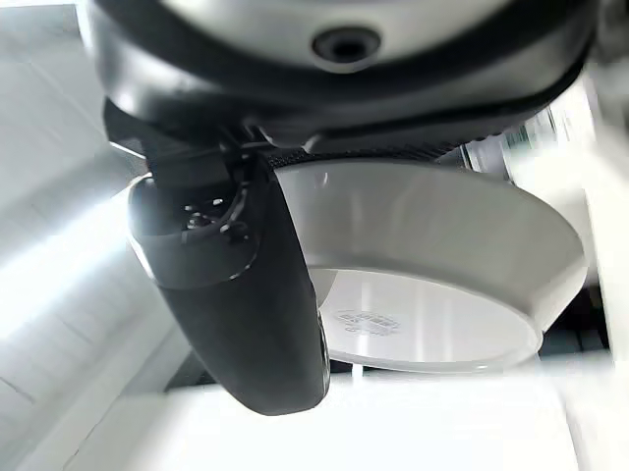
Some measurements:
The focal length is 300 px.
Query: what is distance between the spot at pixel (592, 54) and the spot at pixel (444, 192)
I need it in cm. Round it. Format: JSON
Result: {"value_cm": 6}
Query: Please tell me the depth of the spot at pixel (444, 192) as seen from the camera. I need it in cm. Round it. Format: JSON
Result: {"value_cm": 10}
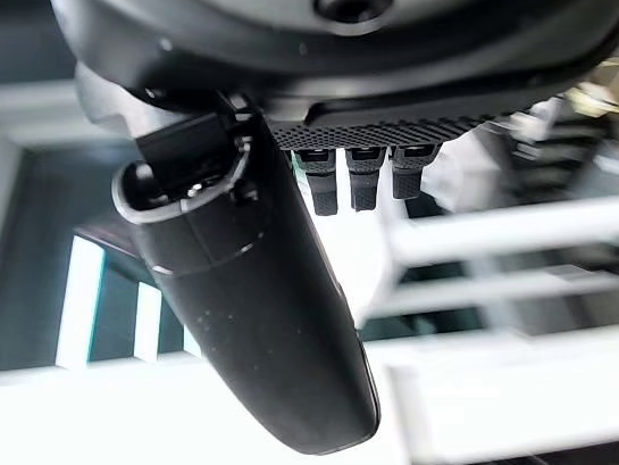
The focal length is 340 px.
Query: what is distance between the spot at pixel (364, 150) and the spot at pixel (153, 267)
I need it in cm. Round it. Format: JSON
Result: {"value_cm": 10}
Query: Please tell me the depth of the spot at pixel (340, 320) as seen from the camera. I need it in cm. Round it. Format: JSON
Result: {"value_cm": 8}
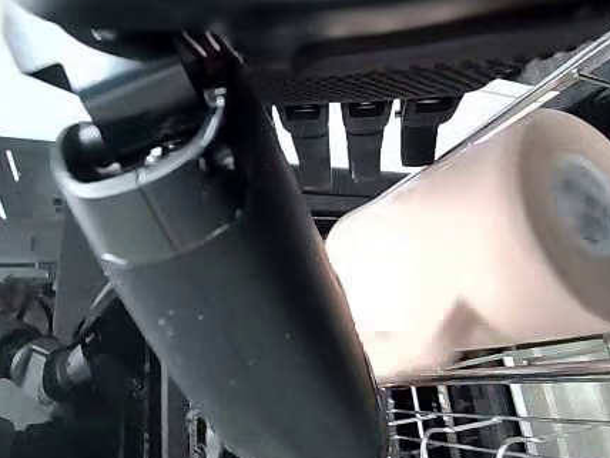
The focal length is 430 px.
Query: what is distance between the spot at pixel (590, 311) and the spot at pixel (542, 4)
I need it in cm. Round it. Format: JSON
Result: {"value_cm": 10}
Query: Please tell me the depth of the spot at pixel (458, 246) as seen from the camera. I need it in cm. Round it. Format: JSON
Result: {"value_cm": 13}
